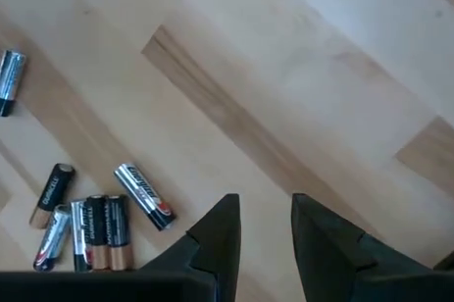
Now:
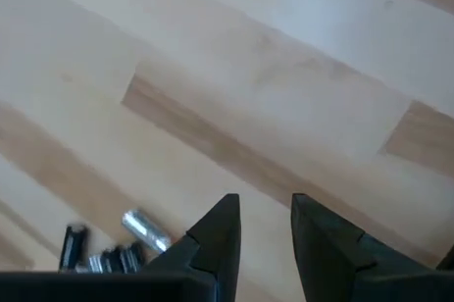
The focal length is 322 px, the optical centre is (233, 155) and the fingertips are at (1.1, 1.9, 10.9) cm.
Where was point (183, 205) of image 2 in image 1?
[181, 169]
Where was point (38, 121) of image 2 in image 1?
[49, 52]
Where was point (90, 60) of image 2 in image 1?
[118, 0]
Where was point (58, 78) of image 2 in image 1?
[79, 12]
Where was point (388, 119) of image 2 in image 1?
[407, 128]
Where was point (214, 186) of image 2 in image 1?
[217, 158]
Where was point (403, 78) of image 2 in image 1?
[432, 92]
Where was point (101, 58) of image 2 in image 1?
[130, 1]
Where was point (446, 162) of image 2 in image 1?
[452, 182]
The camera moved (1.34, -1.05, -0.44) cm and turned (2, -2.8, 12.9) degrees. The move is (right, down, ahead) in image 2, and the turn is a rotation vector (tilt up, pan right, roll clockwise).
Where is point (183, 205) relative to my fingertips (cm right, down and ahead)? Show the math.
Match in image 1: (181, 169)
Lens distortion: small
Corrected for the turn = (181, 169) rotated by (-2, 2.8, -12.9) degrees = (202, 190)
Shift in x = 202 − 183 = 19 px
Pixels from centre = 202 − 233 = -31 px
Depth = (focal length × move right − pixels from centre × move ahead) ÷ shift = (322 × 1.34 − (-31) × (-0.44)) ÷ 19 = (431.48 − 13.64) ÷ 19 = 417.84 ÷ 19 = 22.0 cm
Right of the camera = (x − centre x) × depth ÷ focal length = (183 − 233) × 22.0 ÷ 322 = -3.4 cm
Down from the camera = (y − centre y) × depth ÷ focal length = (205 − 155) × 22.0 ÷ 322 = 3.4 cm
Offset = (right, down, depth) − fingertips = (-3.4, 3.4, 22.0) − (1.1, 1.9, 10.9) = (-4.5, 1.5, 11.1) cm
Between the fingers? no
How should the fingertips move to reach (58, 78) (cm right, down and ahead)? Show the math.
Match in image 1: (79, 12)
Lens distortion: small
Corrected for the turn = (79, 12) rotated by (-2, 2.8, -12.9) degrees = (74, 63)
Shift in x = 74 − 58 = 16 px
Pixels from centre = 74 − 233 = -159 px
Depth = (focal length × move right − pixels from centre × move ahead) ÷ shift = (322 × 1.34 − (-159) × (-0.44)) ÷ 16 = (431.48 − 69.96) ÷ 16 = 361.52 ÷ 16 = 22.6 cm
Right of the camera ≈ -12.4 cm
Down from the camera ≈ -5.5 cm
Offset = (right, down, depth) − fingertips = (-12.4, -5.5, 22.6) − (1.1, 1.9, 10.9) = (-13.5, -7.4, 11.7) cm
Between the fingers? no
